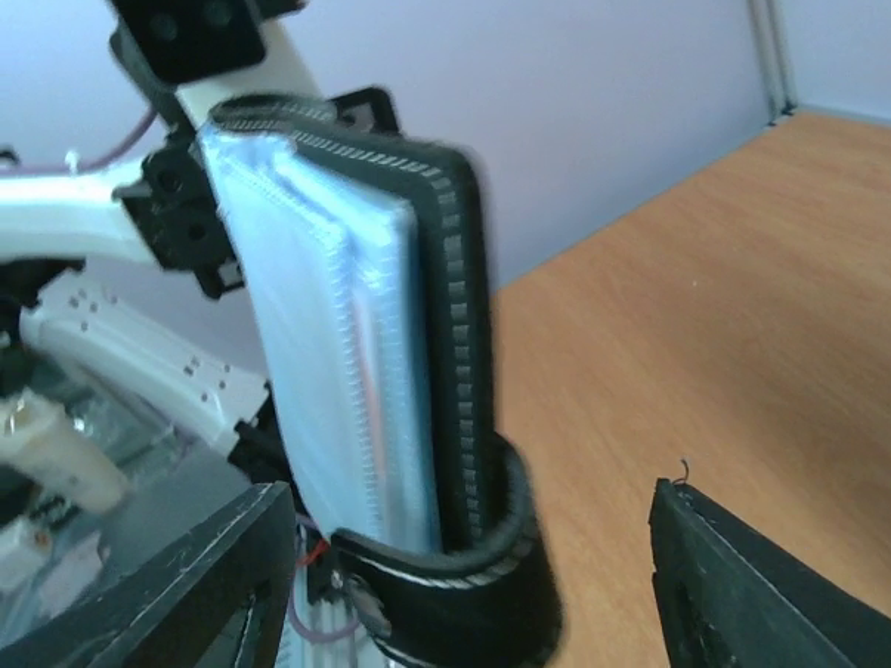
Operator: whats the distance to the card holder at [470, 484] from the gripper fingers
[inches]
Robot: 0.7
